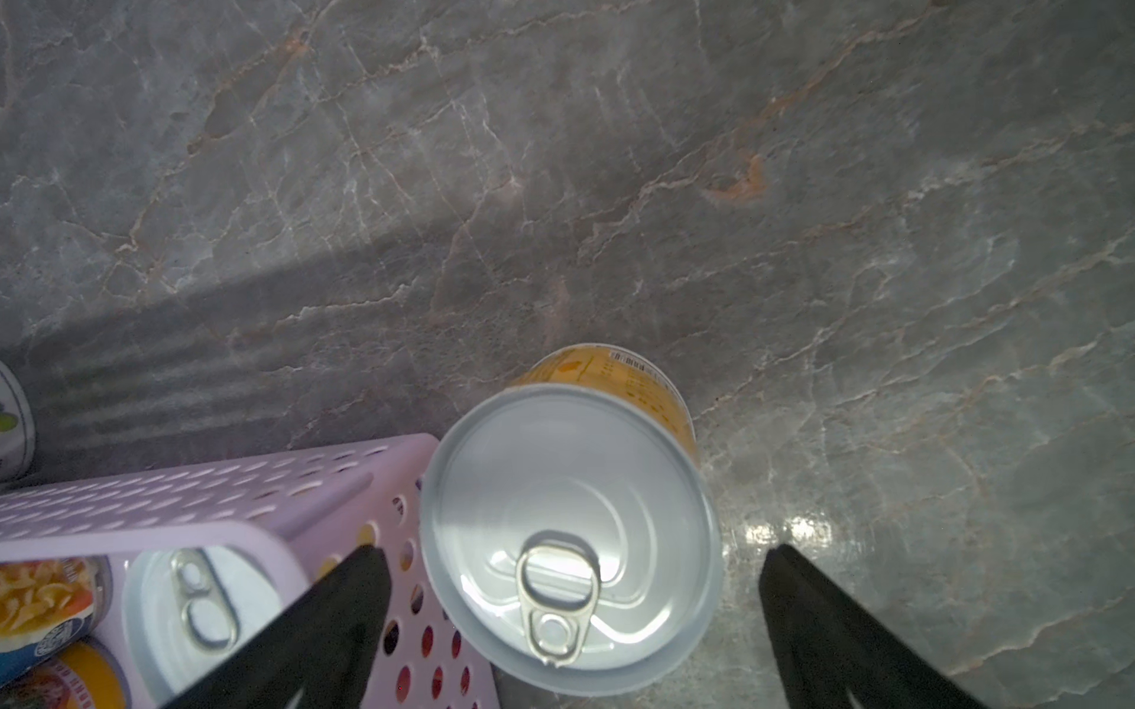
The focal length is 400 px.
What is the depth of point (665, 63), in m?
0.133
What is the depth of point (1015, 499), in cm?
12.9
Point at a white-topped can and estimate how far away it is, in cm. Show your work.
Pixel: (573, 537)
Endpoints: (425, 562), (706, 491)
Size in the image = √((706 - 425)² + (562 - 491)²) = 290 px
True size ≈ 7.1 cm
Distance from the camera = focal length · true size / size in the image = 400 · 7.1 / 290 = 9.8 cm
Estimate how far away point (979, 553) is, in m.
0.134
